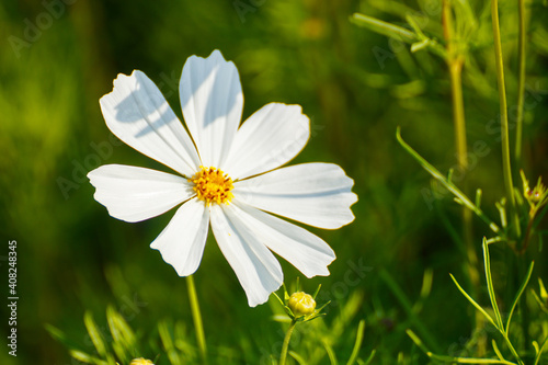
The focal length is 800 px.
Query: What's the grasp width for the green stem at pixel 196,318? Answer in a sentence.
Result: To fit around the green stem at pixel 196,318, the fingers should spread 0.002 meters.
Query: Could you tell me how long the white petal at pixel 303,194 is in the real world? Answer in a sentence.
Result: In the real world, the longest dimension of the white petal at pixel 303,194 is about 0.033 meters.
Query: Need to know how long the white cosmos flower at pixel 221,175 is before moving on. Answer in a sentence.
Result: Measured along its longest side, the white cosmos flower at pixel 221,175 is about 0.075 meters.
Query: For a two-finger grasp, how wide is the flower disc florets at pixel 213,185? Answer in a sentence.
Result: The true width of the flower disc florets at pixel 213,185 is 0.012 meters.
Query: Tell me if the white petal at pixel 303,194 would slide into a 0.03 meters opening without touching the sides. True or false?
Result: True.
